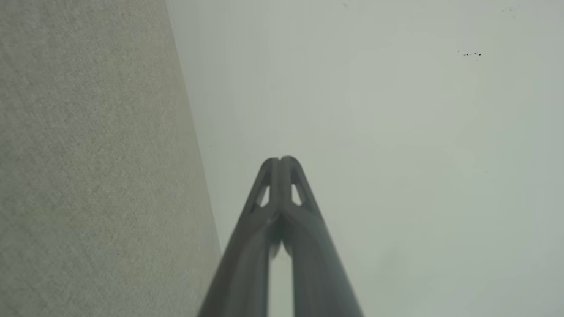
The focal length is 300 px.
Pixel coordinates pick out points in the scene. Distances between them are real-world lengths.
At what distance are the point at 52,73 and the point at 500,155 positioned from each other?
32.68 inches

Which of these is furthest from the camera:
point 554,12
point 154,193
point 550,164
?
point 550,164

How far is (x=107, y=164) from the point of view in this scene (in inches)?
8.63

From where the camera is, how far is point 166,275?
0.311 metres

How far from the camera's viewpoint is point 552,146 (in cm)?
66.5

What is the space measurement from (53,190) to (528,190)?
0.950m

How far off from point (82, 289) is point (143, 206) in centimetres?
8.3

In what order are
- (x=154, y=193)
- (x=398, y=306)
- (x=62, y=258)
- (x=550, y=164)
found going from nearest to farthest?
(x=62, y=258)
(x=154, y=193)
(x=550, y=164)
(x=398, y=306)

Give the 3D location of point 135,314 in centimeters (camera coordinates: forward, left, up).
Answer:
(25.7, 12.2, -13.1)

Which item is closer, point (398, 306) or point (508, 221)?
point (508, 221)

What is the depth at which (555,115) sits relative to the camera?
619 millimetres

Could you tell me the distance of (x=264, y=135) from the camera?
668 millimetres

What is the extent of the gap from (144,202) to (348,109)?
463mm

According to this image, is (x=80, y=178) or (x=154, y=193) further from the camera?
(x=154, y=193)

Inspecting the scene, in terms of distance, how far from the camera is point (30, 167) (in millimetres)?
159

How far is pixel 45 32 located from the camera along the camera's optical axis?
164 mm

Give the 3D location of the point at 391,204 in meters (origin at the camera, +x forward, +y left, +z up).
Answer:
(0.781, -0.286, -0.120)

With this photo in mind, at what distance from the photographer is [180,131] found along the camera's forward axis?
0.351 m

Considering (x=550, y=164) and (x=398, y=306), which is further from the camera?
(x=398, y=306)

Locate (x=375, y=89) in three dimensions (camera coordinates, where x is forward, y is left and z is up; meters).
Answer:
(0.598, -0.191, 0.142)

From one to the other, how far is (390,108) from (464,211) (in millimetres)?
400

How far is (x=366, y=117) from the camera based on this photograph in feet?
2.085

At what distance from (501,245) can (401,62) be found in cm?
62.6
